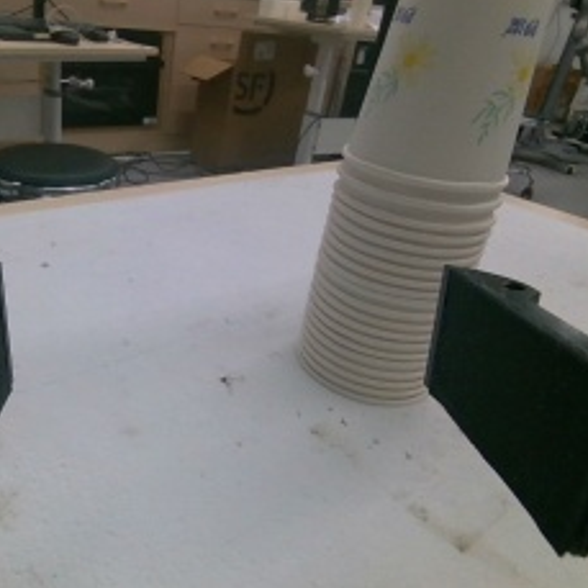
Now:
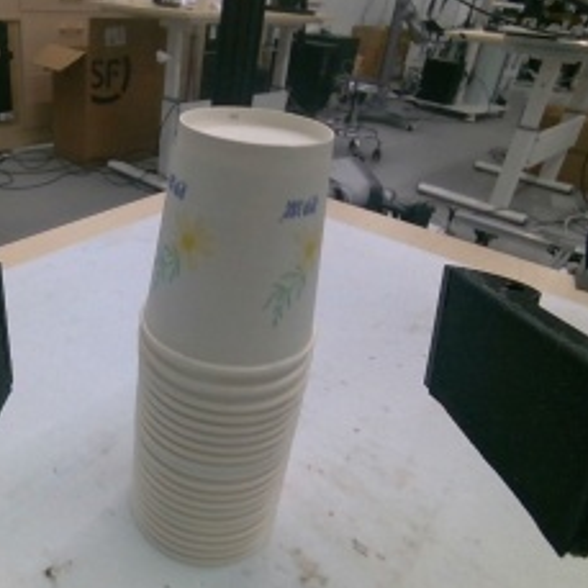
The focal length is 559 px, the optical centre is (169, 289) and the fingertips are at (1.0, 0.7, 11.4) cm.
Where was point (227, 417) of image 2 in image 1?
[421, 235]
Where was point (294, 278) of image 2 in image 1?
[504, 98]
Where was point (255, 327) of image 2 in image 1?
[460, 143]
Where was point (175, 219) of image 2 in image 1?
[399, 43]
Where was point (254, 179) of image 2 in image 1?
out of view
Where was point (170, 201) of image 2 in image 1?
[397, 27]
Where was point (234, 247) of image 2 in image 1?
[454, 61]
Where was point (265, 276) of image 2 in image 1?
[478, 91]
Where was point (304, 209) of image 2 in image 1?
[525, 29]
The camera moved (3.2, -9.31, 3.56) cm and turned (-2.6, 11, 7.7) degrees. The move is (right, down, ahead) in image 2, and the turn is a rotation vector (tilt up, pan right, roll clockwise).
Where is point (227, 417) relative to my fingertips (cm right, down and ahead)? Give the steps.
Same point in image 1: (421, 235)
Lens distortion: small
Corrected for the turn = (421, 235) rotated by (2.6, -11, -7.7) degrees = (292, 189)
Disparity in y = 189 − 417 = -228 px
Pixels from centre = 189 − 289 = -100 px
Depth = (focal length × move down − pixels from centre × move ahead) ÷ disparity = (559 × (-9.31) − (-100) × 3.56) ÷ (-228) = (-5204.29 − (-356)) ÷ (-228) = -4848.29 ÷ (-228) = 21.3 cm
Right of the camera = (x − centre x) × depth ÷ focal length = (227 − 169) × 21.3 ÷ 559 = 2.2 cm
Down from the camera = (y − centre y) × depth ÷ focal length = (417 − 289) × 21.3 ÷ 559 = 4.9 cm
From the fingertips = (right, down, depth) − fingertips = (2.2, 4.9, 21.3) − (1.0, 0.7, 11.4) = (1.2, 4.2, 9.9) cm
Is that point where the fingertips would close? no
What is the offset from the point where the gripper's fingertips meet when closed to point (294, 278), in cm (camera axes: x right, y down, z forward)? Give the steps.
Same point in image 1: (504, 98)
Lens distortion: small
Corrected for the turn = (504, 98) rotated by (2.6, -11, -7.7) degrees = (349, 53)
Disparity in y = 53 − 278 = -225 px
Pixels from centre = 53 − 289 = -236 px
Depth = (focal length × move down − pixels from centre × move ahead) ÷ disparity = (559 × (-9.31) − (-236) × 3.56) ÷ (-225) = (-5204.29 − (-840.16)) ÷ (-225) = -4364.13 ÷ (-225) = 19.4 cm
Right of the camera = (x − centre x) × depth ÷ focal length = (294 − 169) × 19.4 ÷ 559 = 4.3 cm
Down from the camera = (y − centre y) × depth ÷ focal length = (278 − 289) × 19.4 ÷ 559 = -0.4 cm
From the fingertips = (right, down, depth) − fingertips = (4.3, -0.4, 19.4) − (1.0, 0.7, 11.4) = (3.3, -1.1, 8.0) cm
Is that point where the fingertips would close? no
